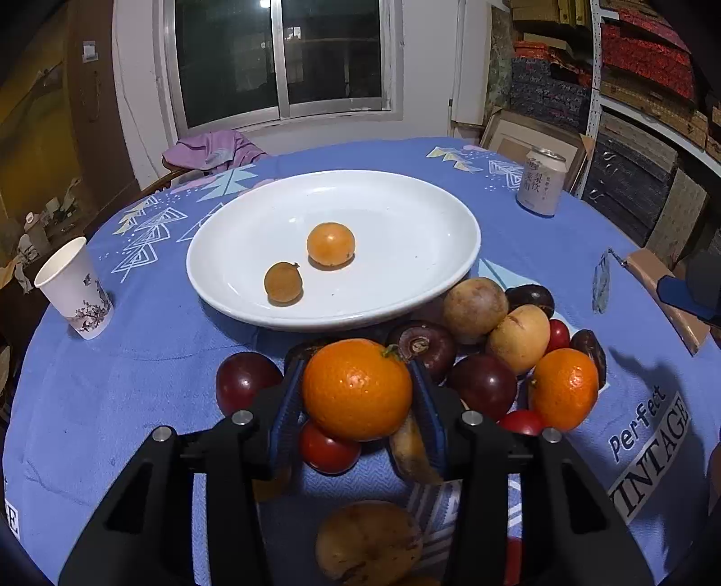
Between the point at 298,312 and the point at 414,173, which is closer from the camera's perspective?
the point at 298,312

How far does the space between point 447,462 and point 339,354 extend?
5.9 cm

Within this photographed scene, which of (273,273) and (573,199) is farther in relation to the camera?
(573,199)

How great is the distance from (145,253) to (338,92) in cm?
134.0

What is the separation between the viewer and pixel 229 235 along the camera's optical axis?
256mm

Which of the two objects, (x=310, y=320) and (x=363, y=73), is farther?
(x=363, y=73)

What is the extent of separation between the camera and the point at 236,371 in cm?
12.5

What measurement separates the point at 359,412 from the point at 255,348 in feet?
0.356

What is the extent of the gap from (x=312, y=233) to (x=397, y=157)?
338 mm

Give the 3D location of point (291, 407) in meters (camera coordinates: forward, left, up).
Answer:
(0.092, 0.023, -0.040)

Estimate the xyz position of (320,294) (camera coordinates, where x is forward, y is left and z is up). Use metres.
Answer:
(0.202, 0.026, 0.002)

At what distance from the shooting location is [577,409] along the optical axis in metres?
0.098

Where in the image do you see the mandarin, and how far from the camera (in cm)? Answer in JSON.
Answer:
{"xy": [357, 388], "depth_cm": 9.6}

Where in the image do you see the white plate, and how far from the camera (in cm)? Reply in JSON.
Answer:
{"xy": [406, 289], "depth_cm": 20.2}

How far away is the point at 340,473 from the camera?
0.120 metres

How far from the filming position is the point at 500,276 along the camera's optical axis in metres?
0.224

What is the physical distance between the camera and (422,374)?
0.338ft

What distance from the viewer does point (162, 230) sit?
323 millimetres

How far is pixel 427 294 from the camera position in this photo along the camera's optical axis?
0.153 m
